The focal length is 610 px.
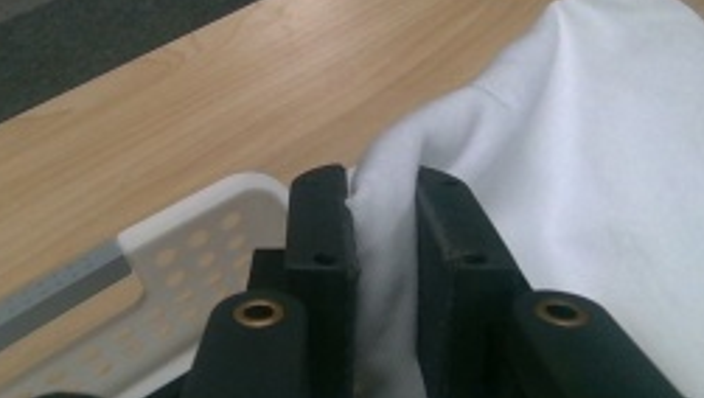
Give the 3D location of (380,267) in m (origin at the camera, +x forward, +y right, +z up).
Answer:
(0.098, 0.004, -0.011)

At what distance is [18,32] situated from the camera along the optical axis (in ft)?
4.122

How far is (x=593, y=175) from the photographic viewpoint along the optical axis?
0.446 feet

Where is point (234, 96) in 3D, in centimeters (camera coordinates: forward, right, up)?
(38.3, -7.6, 6.5)

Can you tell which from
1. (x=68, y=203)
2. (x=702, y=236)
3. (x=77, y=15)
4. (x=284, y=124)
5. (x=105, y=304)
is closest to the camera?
(x=702, y=236)

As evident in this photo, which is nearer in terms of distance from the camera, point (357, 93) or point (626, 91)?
point (626, 91)

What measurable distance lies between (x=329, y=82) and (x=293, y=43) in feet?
0.149

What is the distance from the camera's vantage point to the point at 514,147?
0.443 feet

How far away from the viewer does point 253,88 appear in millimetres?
388

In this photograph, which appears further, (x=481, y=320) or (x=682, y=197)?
(x=682, y=197)

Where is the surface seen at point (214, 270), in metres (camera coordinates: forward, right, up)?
(0.263, -0.060, -0.031)

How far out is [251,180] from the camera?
0.802 feet

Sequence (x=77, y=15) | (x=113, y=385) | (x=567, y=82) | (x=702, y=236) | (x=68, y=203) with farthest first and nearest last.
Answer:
(x=77, y=15) → (x=68, y=203) → (x=113, y=385) → (x=567, y=82) → (x=702, y=236)

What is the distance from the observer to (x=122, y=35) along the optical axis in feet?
4.145

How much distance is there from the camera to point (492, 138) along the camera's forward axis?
131mm

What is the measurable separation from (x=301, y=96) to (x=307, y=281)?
12.51 inches

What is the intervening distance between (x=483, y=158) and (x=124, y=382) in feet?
0.703

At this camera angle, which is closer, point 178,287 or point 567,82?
point 567,82

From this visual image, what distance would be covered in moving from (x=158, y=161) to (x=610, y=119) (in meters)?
0.269

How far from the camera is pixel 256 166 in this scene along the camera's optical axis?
1.156ft

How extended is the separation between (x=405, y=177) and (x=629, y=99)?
79 mm

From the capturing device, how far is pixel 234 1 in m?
1.334

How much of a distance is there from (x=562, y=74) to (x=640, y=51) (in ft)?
0.085
